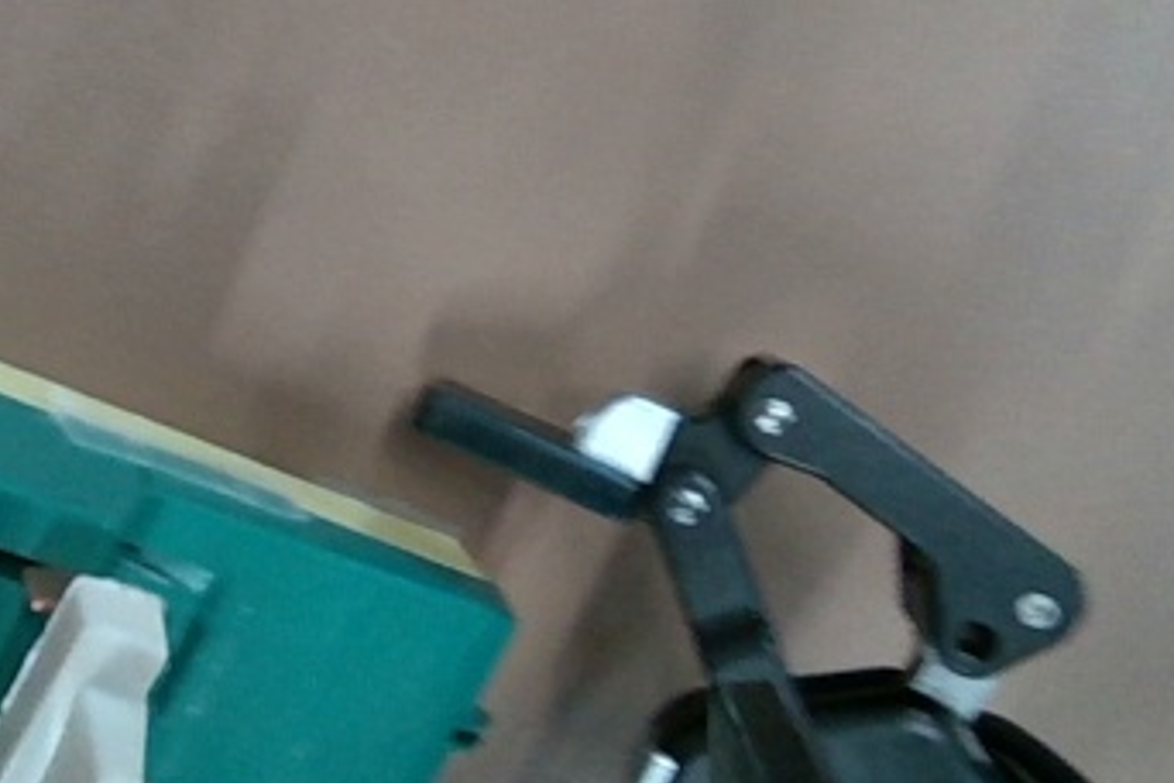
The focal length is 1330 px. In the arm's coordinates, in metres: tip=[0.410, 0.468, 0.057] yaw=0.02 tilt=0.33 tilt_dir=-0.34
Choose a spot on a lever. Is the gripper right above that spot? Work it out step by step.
Lever: pixel (49, 774)
Where the gripper would land: (277, 610)
Gap right in the image ≈ -0.033 m
Gap up in the image ≈ 0.006 m (measured in the arm's xy plane; from this camera angle, the point appears below the landing spot)
Image right, in the arm's axes = (cos(yaw), sin(yaw)) = (cos(0.02), sin(0.02)) = (1.000, 0.020)
Image up, in the arm's axes = (-sin(yaw), cos(yaw)) = (-0.020, 1.000)
Move = gap right · image right + gap up · image up = -0.033 · (1.000, 0.020) + 0.006 · (-0.020, 1.000) = (-0.033, 0.005) m
Target = tip + move = (0.410, 0.468) + (-0.033, 0.005) = (0.377, 0.473) m
Length of the move = √((-0.033)² + 0.005²) = 0.033 m
Lined up (within 0.02 m)? 0.033 ≥ 0.02, so no
